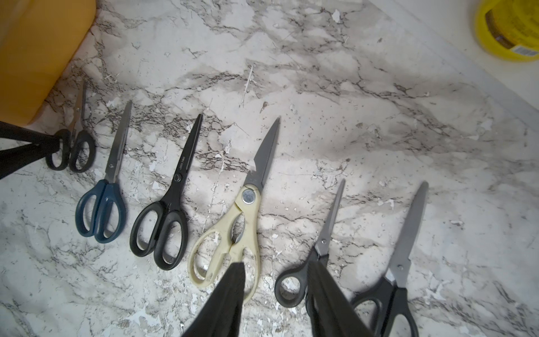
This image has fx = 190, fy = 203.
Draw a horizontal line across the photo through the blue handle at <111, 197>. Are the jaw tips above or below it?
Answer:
below
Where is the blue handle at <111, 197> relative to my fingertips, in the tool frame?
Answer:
7.9 inches left, 1.9 inches down, 5.1 inches forward
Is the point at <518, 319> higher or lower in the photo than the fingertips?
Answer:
lower
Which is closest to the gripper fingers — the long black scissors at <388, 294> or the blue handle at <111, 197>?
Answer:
long black scissors
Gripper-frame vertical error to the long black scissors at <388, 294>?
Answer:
3.8 inches down
